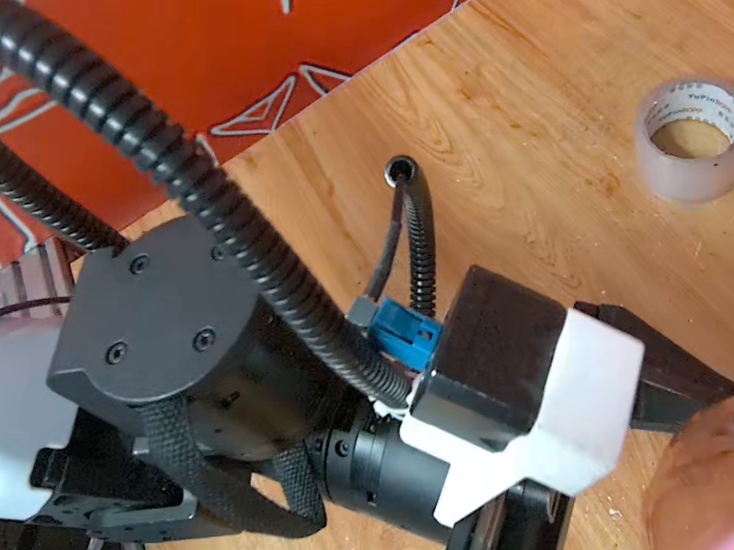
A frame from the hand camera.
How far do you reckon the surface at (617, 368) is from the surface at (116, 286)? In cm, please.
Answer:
15.6
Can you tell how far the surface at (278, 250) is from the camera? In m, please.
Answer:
0.124
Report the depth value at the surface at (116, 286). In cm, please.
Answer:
21.4
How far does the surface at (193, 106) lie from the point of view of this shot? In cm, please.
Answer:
70.6
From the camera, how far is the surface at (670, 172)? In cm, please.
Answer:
46.0
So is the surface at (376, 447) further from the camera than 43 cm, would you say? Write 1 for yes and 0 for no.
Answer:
0
